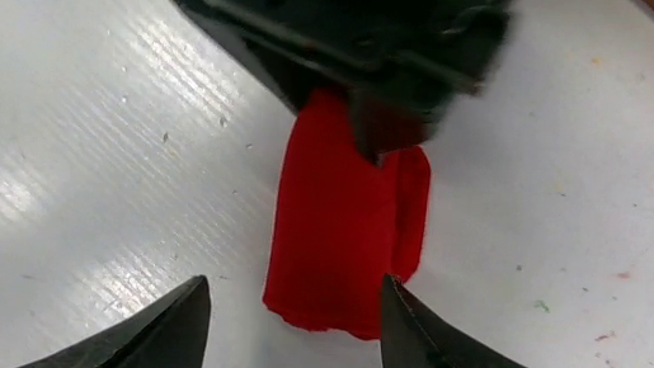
Q: Left or right: where is the red sock near x=352, y=216 relative to the jaws?
A: right
Q: What distance along the pointing axis separates the jaws from the red sock near x=352, y=216 (centimeters)?
A: 2.8 centimeters
